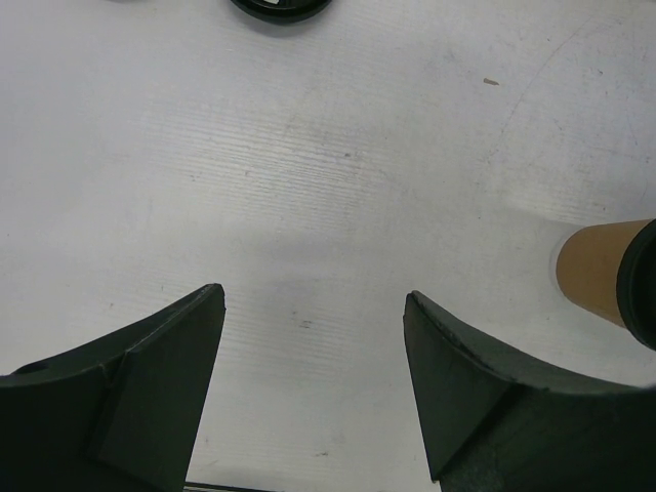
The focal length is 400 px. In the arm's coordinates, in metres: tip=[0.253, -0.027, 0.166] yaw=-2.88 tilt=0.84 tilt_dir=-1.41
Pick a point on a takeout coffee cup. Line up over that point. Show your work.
Takeout coffee cup: at (607, 261)
Going straight down, the gripper lands at: (299, 262)
Offset right in the image ≈ 0.190 m
Offset up in the image ≈ 0.007 m
Image right, in the arm's axes = (cos(yaw), sin(yaw)) = (cos(-2.88), sin(-2.88)) = (-0.966, -0.259)
Image up, in the arm's axes = (-sin(yaw), cos(yaw)) = (0.259, -0.966)
Move = offset right · image right + offset up · image up = 0.190 · (-0.966, -0.259) + 0.007 · (0.259, -0.966) = (-0.182, -0.056) m
Target = tip + move = (0.253, -0.027) + (-0.182, -0.056) = (0.071, -0.083) m
Distance to move = √((-0.182)² + (-0.056)²) = 0.190 m
Lined up before moving (within 0.02 m)? 0.190 ≥ 0.02, so no
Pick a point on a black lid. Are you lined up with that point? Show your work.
Black lid: at (637, 276)
Going straight down, the gripper lands at: (299, 262)
Offset right in the image ≈ 0.177 m
Offset up in the image ≈ 0.002 m
Image right, in the arm's axes = (cos(yaw), sin(yaw)) = (cos(-2.88), sin(-2.88)) = (-0.966, -0.259)
Image up, in the arm's axes = (-sin(yaw), cos(yaw)) = (0.259, -0.966)
Move = offset right · image right + offset up · image up = 0.177 · (-0.966, -0.259) + 0.002 · (0.259, -0.966) = (-0.170, -0.048) m
Target = tip + move = (0.253, -0.027) + (-0.170, -0.048) = (0.083, -0.075) m
Distance to move = √((-0.170)² + (-0.048)²) = 0.177 m
Lined up (within 0.02 m)? 0.177 ≥ 0.02, so no
